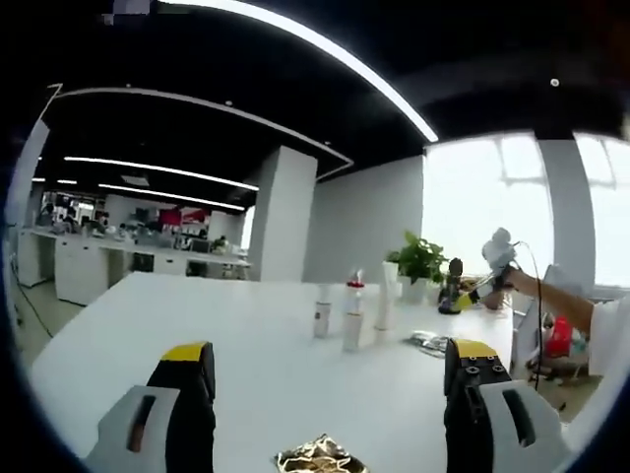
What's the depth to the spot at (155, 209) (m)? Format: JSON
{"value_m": 4.0}
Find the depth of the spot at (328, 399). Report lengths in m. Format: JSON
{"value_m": 0.2}
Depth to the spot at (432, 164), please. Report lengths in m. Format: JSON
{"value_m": 2.4}
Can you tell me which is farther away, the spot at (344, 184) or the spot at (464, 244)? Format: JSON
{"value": "spot at (344, 184)"}
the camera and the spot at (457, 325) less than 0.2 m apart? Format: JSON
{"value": false}
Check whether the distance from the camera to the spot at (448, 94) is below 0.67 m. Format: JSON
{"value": false}
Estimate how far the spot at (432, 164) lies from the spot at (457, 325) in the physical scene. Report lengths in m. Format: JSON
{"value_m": 2.6}
